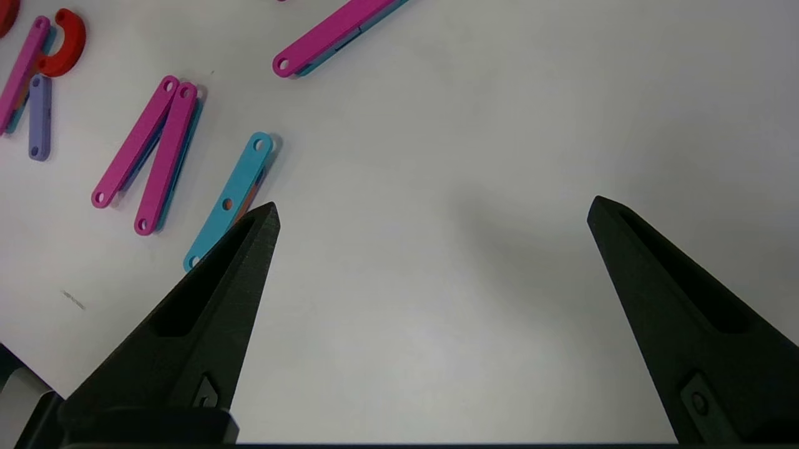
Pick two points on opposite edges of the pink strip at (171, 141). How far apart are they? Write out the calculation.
Actual size ~ 12.9 cm
Edge pixels: (142, 235), (190, 83)
Size in the image = sqrt((190 - 142)**2 + (235 - 83)**2) = 159 px
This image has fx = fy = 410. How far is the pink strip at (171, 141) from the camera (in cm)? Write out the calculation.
Distance = focal length * actual size / size in the image = 410 * 12.9 / 159 = 33.3 cm
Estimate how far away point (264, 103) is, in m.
0.318
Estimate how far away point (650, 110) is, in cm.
23.6
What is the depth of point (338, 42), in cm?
29.3
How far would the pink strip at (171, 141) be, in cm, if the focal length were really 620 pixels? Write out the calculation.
Distance = focal length * actual size / size in the image = 620 * 12.9 / 159 = 50.3 cm
